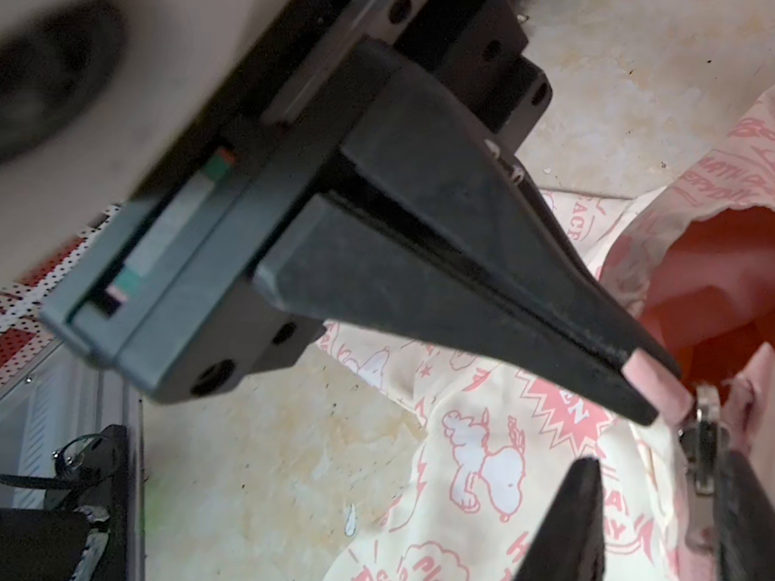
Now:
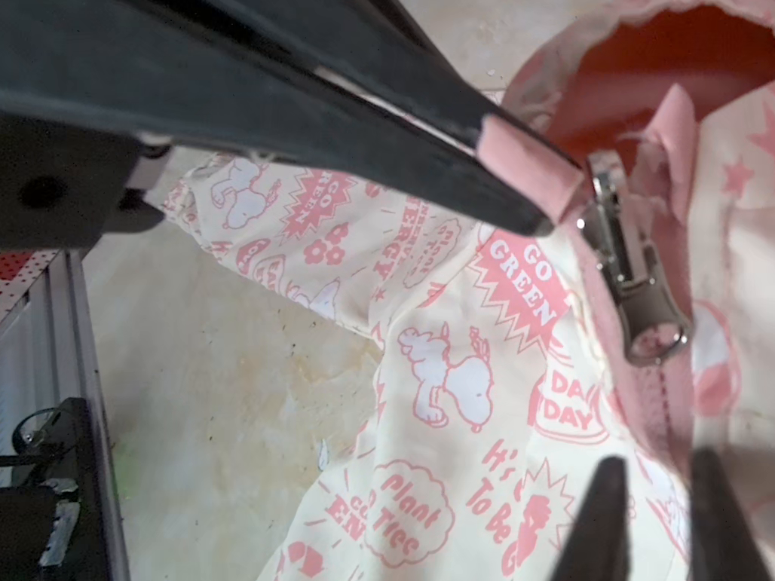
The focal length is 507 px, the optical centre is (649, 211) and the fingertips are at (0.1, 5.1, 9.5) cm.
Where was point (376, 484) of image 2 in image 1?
[409, 563]
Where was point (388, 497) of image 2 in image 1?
[418, 579]
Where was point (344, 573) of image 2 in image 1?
out of view
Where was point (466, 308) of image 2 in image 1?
[506, 397]
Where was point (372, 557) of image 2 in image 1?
out of view
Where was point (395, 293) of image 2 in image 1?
[441, 372]
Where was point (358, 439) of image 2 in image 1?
[391, 512]
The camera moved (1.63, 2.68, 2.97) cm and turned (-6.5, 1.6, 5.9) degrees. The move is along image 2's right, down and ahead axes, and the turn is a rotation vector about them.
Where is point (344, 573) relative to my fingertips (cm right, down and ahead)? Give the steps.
Same point in image 1: out of view, so can't triangulate
Estimated depth ≈ 25.9 cm
Right of the camera ≈ -15.7 cm
Down from the camera ≈ 17.3 cm
Offset = (right, down, depth) - fingertips = (-15.7, 17.3, 25.9) - (0.1, 5.1, 9.5) = (-15.8, 12.2, 16.4) cm
Is that point where the fingertips would close? no
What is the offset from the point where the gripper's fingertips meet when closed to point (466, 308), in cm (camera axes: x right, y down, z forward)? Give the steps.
Same point in image 1: (506, 397)
Lens distortion: small
Corrected for the turn = (506, 397) rotated by (6.5, -1.6, -5.9) degrees = (512, 349)
Parallax in x = 512 - 466 = 46 px
Pixels from centre = 512 - 649 = -137 px
Depth = (focal length · move right - pixels from centre · move ahead) / parallax = (507 · 1.63 - (-137) · 2.97) / 46 = (826.41 - (-406.89)) / 46 = 1233.3 / 46 = 26.8 cm
Right of the camera ≈ -9.7 cm
Down from the camera ≈ 4.8 cm
Offset = (right, down, depth) - fingertips = (-9.7, 4.8, 26.8) - (0.1, 5.1, 9.5) = (-9.8, -0.3, 17.3) cm
Is that point where the fingertips would close? no
